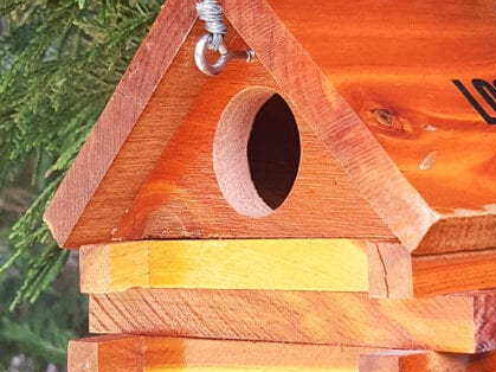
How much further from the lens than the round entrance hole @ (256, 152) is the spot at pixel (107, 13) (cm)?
9.3 cm behind.
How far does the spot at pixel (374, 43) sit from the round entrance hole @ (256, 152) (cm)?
9.2 cm or so.
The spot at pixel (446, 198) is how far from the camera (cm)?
40.0 cm from the camera.
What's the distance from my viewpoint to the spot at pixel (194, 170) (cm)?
Around 45.3 cm.
